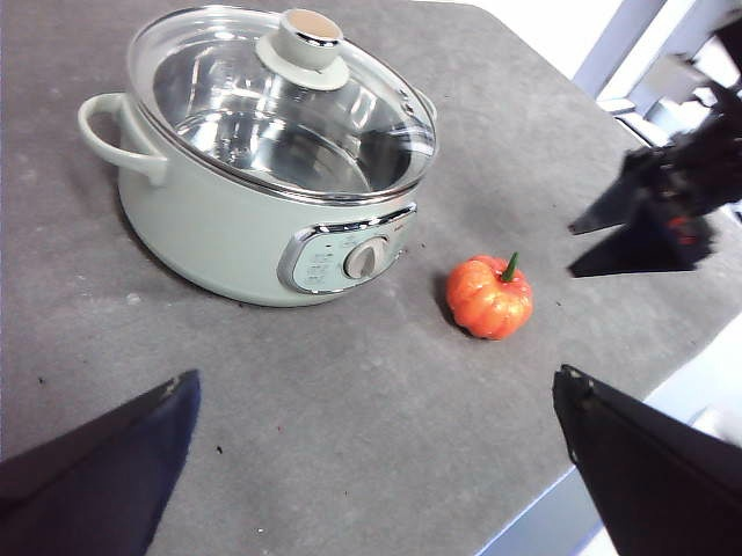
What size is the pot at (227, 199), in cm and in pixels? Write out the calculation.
Physical size ≈ 24.8 cm
Edges: (129, 47), (394, 259)
Apparent size = √((394 − 129)² + (259 − 47)²) = 339 px
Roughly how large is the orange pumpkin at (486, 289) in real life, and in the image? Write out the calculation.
Physical size ≈ 8.0 cm
Edges: (474, 257), (505, 336)
Apparent size = √((505 − 474)² + (336 − 257)²) = 85 px
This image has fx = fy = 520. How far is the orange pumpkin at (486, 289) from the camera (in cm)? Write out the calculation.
Distance from the camera = focal length × physical size / apparent size = 520 × 8.0 / 85 = 48.9 cm
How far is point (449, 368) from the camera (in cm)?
47.3
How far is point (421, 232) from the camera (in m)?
0.586
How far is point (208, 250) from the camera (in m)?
0.381
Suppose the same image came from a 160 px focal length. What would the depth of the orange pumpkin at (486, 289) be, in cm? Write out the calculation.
Distance from the camera = focal length × physical size / apparent size = 160 × 8.0 / 85 = 15.1 cm
